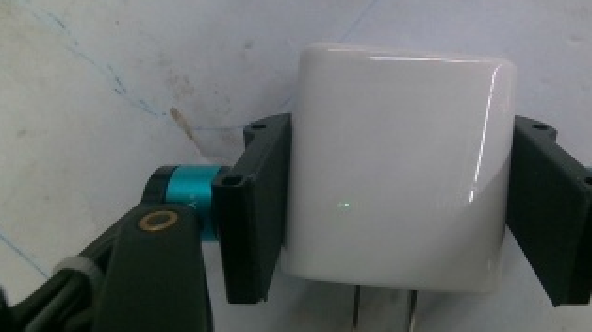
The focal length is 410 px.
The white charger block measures 4.3 cm across.
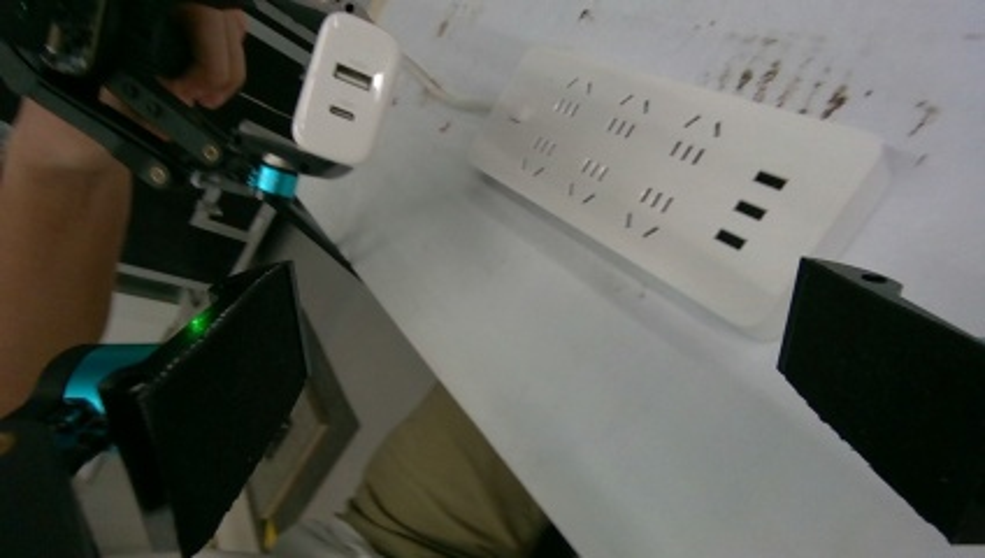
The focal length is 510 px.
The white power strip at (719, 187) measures 8.4 cm across.
